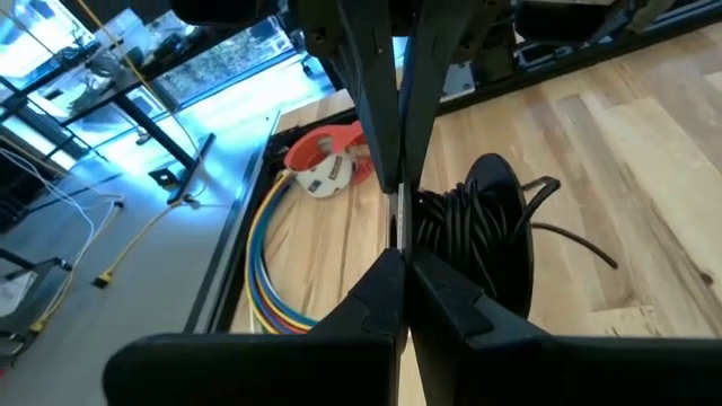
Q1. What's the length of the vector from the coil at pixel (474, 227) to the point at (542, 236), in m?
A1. 0.24 m

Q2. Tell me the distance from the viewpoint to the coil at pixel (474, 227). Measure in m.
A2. Depth: 0.13 m.

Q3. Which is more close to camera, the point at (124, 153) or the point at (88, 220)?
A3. The point at (88, 220) is the nearer one.

